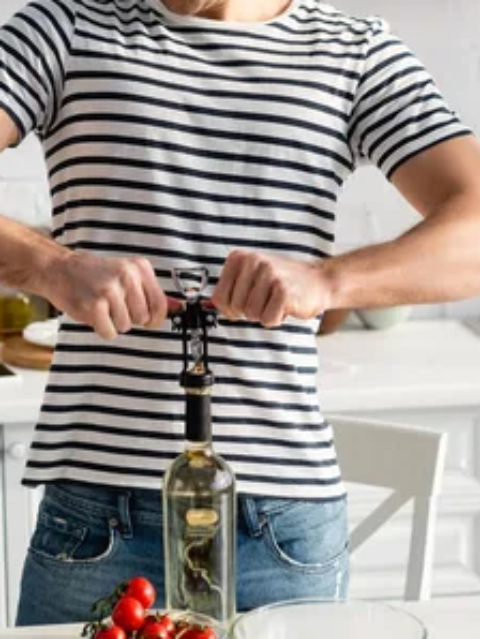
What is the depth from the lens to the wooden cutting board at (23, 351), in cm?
352.7
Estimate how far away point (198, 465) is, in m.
1.785
